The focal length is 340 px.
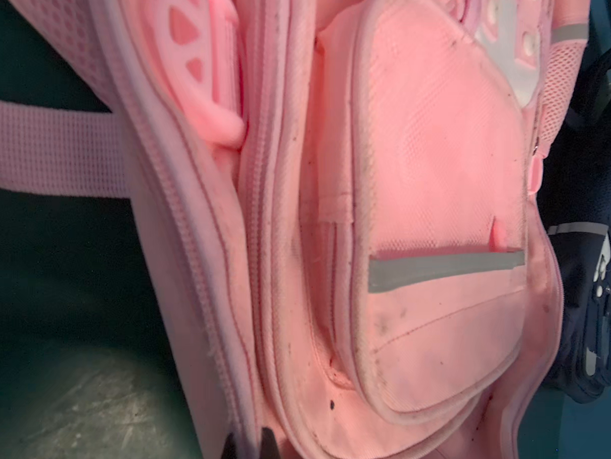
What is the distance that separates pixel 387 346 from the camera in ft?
0.447

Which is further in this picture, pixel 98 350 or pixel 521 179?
pixel 521 179

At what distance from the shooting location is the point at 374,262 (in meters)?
0.127

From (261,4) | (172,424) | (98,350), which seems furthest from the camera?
(172,424)

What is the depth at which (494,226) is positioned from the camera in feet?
0.689

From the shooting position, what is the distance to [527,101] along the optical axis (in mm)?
243

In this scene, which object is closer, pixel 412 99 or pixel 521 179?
pixel 412 99

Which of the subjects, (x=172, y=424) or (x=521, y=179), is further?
(x=521, y=179)

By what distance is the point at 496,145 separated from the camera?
207mm

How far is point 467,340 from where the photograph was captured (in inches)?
7.38

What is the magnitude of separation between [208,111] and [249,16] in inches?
1.06

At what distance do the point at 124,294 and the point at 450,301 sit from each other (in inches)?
5.63

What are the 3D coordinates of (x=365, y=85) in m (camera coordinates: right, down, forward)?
(0.018, -0.043, 0.114)

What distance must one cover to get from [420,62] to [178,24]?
9.6 cm

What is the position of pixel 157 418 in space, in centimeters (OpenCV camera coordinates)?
(-6.0, 7.1, 12.8)

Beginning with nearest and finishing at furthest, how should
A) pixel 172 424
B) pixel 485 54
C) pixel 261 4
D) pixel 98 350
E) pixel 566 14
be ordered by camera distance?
pixel 261 4, pixel 98 350, pixel 172 424, pixel 485 54, pixel 566 14

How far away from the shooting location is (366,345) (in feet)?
0.419

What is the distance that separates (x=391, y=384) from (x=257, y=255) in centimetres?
7.9

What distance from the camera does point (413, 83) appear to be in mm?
138

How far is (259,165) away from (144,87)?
36mm

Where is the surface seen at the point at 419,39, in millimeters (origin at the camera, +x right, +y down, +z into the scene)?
(41, -67, 137)

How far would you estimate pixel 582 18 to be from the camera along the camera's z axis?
282 mm

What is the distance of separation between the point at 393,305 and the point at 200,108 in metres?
0.097
